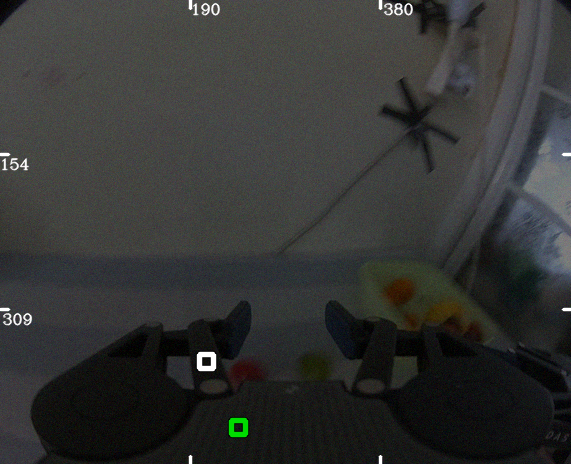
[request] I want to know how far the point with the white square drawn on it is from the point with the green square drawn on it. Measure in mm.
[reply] around 29 millimetres
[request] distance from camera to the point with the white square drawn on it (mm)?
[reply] around 71 millimetres
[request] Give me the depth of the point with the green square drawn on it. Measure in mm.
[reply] around 45 millimetres
